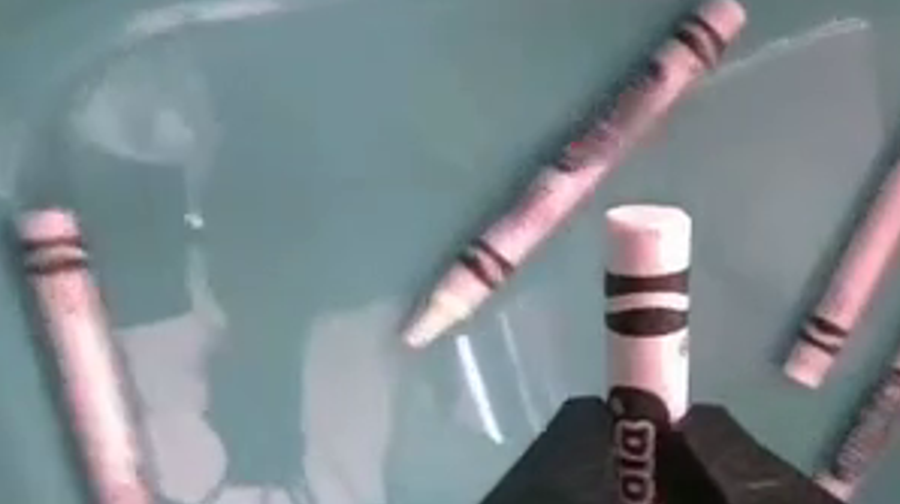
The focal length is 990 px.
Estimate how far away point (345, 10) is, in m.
0.183
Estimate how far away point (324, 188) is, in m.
0.188
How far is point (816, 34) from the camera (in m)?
0.209
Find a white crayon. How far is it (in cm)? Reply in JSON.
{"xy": [635, 113], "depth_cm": 19.9}
